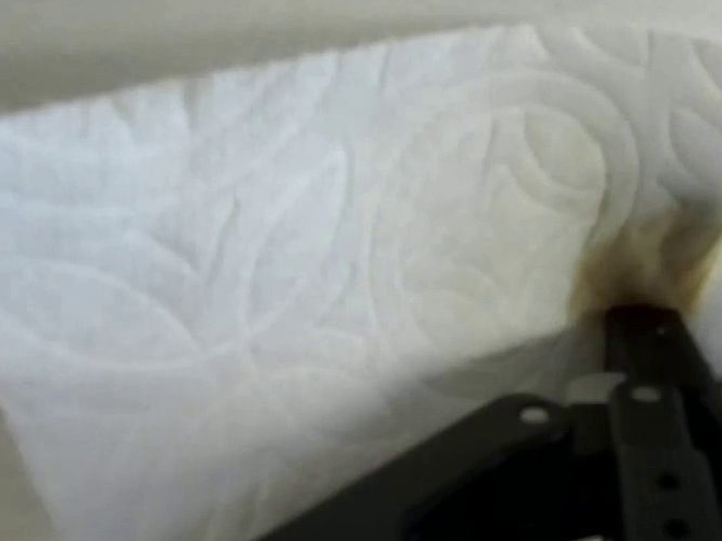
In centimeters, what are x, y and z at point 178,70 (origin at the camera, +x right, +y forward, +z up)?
(-2.7, 12.9, 3.1)

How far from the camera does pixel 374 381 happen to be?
151mm

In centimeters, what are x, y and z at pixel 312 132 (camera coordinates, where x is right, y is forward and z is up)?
(-0.7, 13.1, 2.2)

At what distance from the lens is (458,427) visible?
0.382ft

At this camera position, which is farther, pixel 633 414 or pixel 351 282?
pixel 351 282

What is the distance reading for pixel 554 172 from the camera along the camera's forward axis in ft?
0.442

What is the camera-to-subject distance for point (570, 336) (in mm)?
152

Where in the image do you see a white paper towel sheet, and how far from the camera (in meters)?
[256,255], 0.140 meters

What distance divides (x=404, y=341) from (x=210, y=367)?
35mm

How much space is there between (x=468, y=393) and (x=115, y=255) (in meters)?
0.068

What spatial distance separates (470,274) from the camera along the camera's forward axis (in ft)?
0.473

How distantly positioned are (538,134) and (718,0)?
0.036 meters

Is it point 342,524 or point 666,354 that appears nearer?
point 342,524

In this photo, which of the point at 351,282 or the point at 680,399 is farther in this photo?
the point at 351,282

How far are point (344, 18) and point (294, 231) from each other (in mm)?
36

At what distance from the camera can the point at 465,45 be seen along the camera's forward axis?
125 mm

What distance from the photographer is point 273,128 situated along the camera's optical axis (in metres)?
0.131

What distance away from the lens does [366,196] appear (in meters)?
0.136
